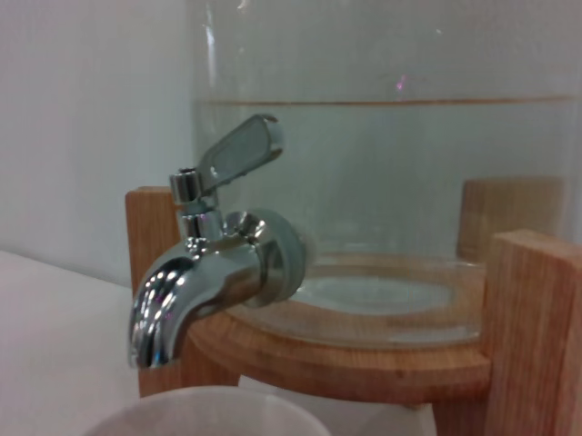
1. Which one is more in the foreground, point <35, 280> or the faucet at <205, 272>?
The faucet at <205, 272>
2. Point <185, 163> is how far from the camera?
47.8 centimetres
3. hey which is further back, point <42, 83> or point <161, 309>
Point <42, 83>
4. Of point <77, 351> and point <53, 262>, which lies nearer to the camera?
Point <77, 351>
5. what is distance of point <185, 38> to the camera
44.1 centimetres
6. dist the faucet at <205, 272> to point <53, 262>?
53.0 centimetres
